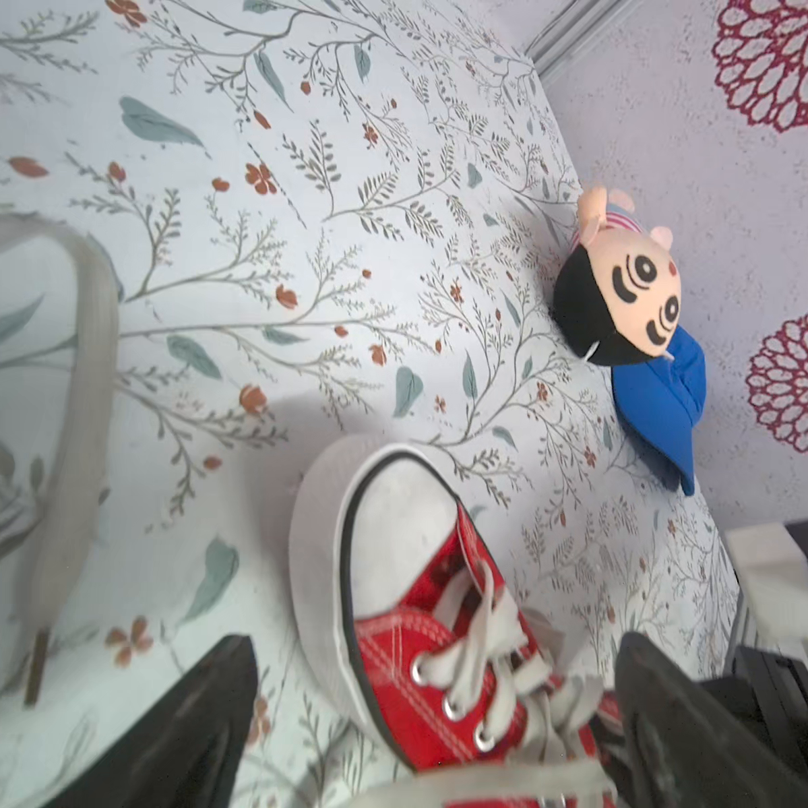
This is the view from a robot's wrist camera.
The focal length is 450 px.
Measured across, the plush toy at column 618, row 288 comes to 4 inches.
